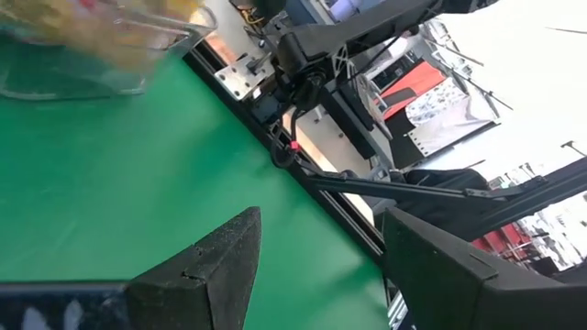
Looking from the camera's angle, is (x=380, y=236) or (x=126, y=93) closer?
(x=126, y=93)

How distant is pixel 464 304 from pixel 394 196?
1.356 ft

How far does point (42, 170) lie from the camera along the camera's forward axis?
0.639 ft

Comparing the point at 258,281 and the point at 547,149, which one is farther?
the point at 547,149

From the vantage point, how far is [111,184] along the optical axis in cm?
22.7

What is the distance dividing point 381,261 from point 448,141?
12.174 feet

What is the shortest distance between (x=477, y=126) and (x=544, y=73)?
0.963 m

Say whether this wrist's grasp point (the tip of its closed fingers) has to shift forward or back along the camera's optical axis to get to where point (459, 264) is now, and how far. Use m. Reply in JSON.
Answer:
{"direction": "back", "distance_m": 0.045}

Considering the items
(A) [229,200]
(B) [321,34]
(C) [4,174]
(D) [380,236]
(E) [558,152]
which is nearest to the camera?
(C) [4,174]

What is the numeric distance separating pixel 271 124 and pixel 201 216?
213mm

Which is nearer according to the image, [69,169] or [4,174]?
[4,174]

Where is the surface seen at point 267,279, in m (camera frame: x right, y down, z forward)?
(-0.029, 0.114, 0.303)

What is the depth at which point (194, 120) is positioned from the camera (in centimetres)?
35.1

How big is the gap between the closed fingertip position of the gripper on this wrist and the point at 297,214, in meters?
0.312

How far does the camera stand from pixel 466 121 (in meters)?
3.706

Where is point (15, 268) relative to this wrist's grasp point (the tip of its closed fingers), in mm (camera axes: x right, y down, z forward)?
(-162, 35, 49)

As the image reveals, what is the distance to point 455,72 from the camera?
13.122ft

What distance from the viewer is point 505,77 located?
369.9 cm

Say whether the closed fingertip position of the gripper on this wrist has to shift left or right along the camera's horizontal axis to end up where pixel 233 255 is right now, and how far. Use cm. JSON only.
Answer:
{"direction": "left", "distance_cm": 2.6}

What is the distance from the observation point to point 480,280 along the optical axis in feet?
0.192

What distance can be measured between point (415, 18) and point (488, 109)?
3939mm

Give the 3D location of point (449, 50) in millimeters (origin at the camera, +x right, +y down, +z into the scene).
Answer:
(2112, -1607, 4049)

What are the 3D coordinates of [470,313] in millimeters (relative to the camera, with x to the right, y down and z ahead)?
(37, 31, 61)

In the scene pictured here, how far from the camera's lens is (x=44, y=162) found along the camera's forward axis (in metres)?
0.198

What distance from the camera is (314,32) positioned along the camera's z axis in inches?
15.37

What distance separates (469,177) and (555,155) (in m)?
3.067

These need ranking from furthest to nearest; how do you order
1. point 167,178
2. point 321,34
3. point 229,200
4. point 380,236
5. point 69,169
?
point 380,236, point 321,34, point 229,200, point 167,178, point 69,169
